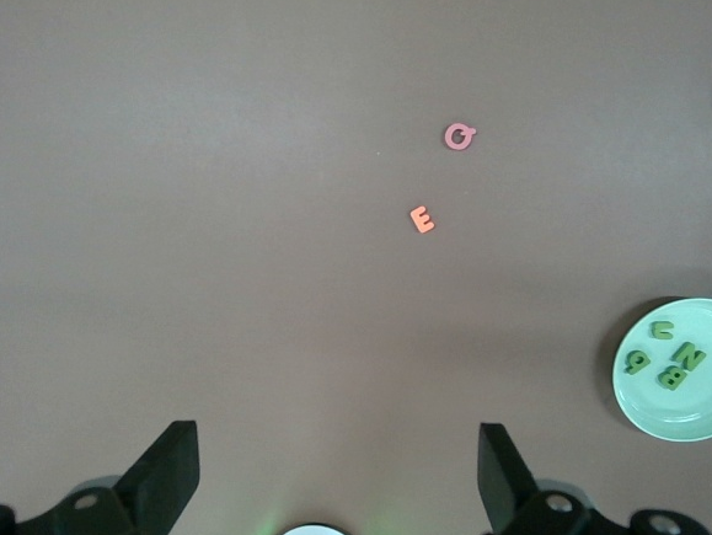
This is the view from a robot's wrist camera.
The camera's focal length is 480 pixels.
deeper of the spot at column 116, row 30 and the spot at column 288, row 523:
the spot at column 288, row 523
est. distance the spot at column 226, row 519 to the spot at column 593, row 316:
61.1 cm
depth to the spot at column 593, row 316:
63.4 cm
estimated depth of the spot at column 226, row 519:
72.0 cm
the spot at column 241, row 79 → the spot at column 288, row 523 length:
63.6 cm
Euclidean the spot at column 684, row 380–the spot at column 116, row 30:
88.6 cm
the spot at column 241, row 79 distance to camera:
61.7 cm
